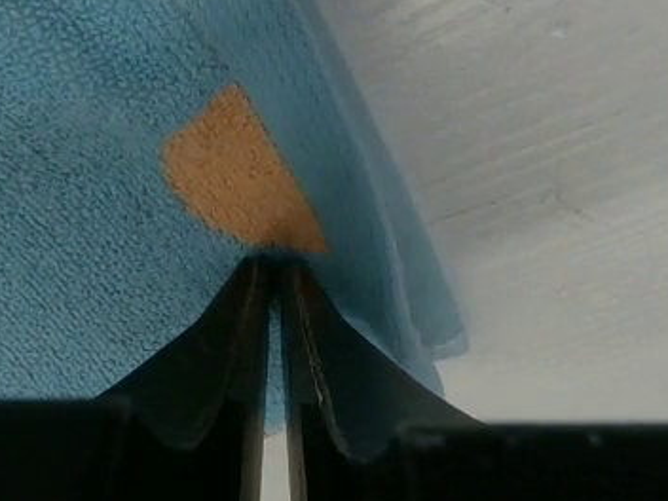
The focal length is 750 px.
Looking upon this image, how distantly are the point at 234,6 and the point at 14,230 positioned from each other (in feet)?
0.200

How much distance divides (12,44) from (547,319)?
0.119m

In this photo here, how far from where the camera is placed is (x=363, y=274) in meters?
0.143

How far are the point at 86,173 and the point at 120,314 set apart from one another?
3.2cm

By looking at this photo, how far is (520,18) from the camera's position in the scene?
0.124 metres

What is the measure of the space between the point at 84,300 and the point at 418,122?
74 mm

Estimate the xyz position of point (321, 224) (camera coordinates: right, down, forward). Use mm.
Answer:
(-2, -5, 139)

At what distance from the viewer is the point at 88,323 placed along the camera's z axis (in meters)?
0.150

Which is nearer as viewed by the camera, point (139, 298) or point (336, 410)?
point (336, 410)

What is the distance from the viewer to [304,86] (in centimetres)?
12.1

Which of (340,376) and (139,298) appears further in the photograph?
(139,298)

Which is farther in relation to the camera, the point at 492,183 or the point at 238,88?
the point at 492,183

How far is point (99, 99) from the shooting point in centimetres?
12.1

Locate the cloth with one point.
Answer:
(16, 156)

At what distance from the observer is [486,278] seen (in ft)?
0.512

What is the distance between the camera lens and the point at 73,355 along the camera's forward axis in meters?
0.154

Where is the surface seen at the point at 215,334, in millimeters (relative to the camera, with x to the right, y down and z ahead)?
(-16, 11, 102)

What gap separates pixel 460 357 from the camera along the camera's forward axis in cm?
16.9
